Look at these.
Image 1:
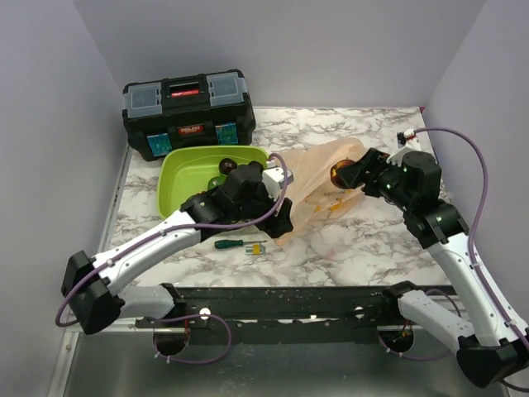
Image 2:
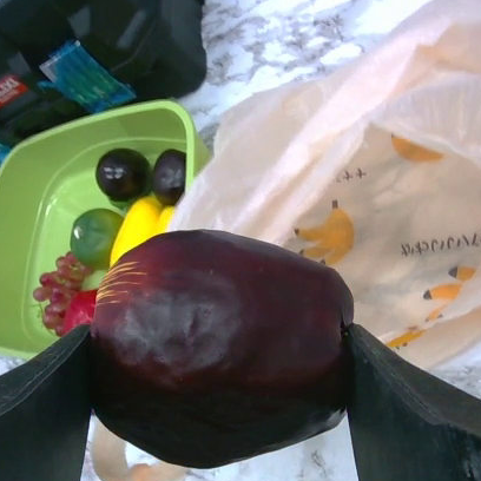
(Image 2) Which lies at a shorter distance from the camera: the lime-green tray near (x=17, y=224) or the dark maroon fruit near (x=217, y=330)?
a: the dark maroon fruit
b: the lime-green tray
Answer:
a: the dark maroon fruit
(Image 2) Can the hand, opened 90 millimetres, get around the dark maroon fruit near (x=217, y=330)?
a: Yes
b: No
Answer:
a: Yes
